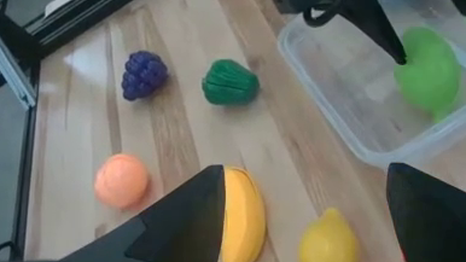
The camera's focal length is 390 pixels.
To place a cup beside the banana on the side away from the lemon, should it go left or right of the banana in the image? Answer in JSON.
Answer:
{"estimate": "left"}
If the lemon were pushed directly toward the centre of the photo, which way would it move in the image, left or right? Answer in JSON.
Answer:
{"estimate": "left"}
